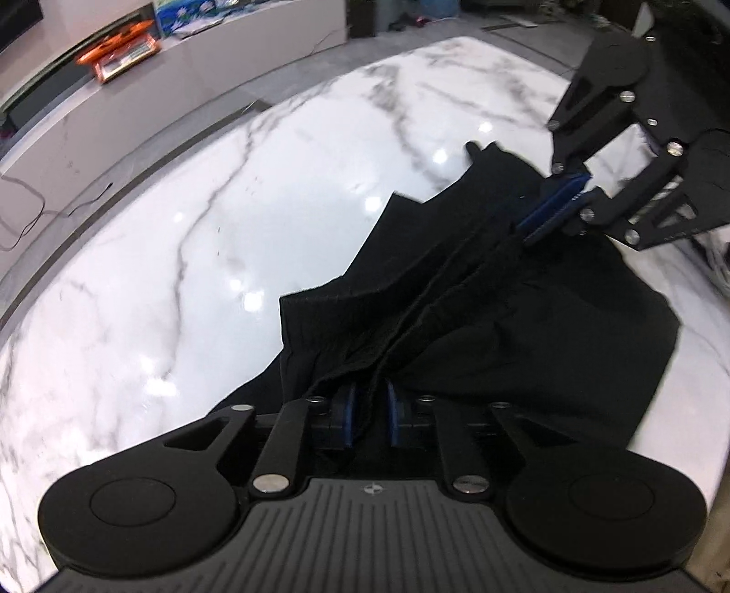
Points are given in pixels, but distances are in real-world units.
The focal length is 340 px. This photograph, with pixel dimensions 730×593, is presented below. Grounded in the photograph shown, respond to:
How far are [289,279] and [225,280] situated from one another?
46 mm

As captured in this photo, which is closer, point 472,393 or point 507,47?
point 472,393

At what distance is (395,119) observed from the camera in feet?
0.98

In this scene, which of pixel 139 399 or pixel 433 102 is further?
pixel 433 102

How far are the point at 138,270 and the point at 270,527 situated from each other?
0.24 meters

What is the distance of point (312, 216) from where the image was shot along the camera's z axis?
9.32 inches

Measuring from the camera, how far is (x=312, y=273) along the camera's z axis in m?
0.21

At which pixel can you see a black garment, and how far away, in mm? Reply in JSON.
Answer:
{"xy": [525, 329], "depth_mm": 181}

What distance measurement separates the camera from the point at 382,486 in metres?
0.06

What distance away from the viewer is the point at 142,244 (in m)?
0.23

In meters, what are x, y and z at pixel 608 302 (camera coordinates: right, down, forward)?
(0.153, -0.004, 0.188)

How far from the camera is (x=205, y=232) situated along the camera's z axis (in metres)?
0.23

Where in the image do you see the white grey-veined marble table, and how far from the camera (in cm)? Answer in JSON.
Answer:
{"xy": [192, 256], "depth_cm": 22.2}

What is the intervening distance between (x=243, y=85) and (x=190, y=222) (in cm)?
123.8

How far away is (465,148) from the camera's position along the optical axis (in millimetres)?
278

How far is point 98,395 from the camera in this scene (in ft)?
0.57

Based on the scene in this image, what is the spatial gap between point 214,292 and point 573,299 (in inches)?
9.07

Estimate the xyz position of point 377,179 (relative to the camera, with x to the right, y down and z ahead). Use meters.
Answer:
(0.001, -0.101, 0.256)

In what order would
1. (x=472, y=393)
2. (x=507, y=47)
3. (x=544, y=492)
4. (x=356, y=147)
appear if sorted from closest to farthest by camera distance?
(x=544, y=492)
(x=472, y=393)
(x=356, y=147)
(x=507, y=47)
